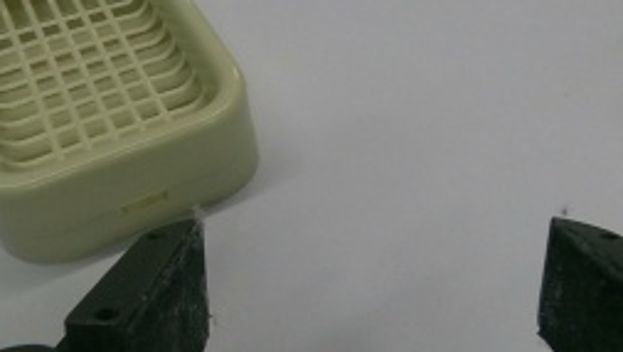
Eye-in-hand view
Q: Which object lies further away from the lens, point (267, 168) or point (328, 1)?
A: Point (328, 1).
Q: Can you tell how much farther the camera is from point (392, 151) than from point (188, 141)? [mm]
A: 37 mm.
Q: Need the camera-distance difference: point (80, 141) minus point (190, 304). [mm]
A: 79 mm.
Q: Guess how far point (84, 57) is from the lens. [mm]
A: 199 mm.
Q: What distance is there between point (84, 57) and point (328, 1)? [mm]
A: 109 mm.
Q: Work out how far point (190, 304) is from point (267, 168). [mm]
A: 97 mm.
